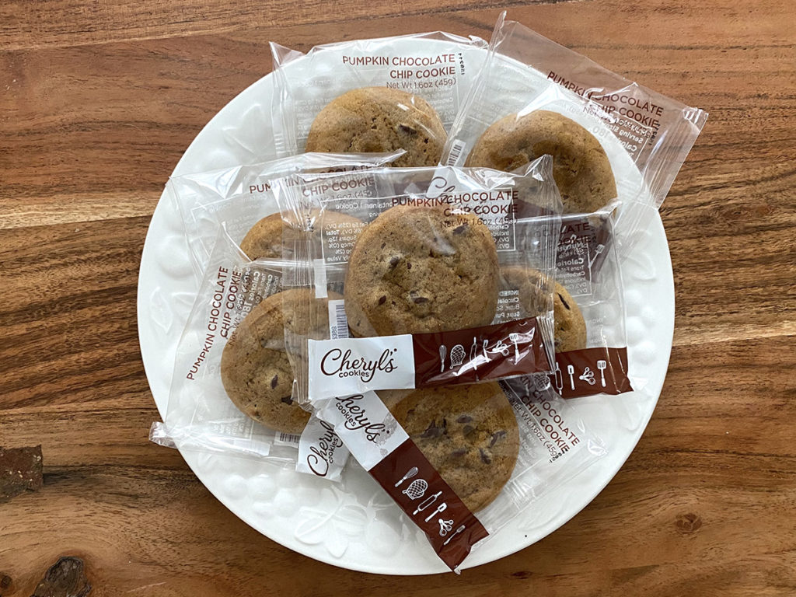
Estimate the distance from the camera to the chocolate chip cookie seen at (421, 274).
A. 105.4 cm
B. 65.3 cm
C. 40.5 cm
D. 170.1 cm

C

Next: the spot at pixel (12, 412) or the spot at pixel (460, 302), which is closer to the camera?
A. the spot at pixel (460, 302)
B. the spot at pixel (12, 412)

A

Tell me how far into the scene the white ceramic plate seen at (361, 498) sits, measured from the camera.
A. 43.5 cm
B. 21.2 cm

A

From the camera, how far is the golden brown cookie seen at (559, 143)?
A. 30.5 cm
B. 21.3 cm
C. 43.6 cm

C

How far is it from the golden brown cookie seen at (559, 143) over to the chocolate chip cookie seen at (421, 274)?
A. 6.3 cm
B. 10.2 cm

B

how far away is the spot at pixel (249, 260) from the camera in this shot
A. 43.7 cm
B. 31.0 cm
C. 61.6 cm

A

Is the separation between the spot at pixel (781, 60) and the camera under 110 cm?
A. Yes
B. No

A

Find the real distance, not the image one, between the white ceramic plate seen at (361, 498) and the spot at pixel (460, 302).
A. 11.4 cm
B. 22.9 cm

A

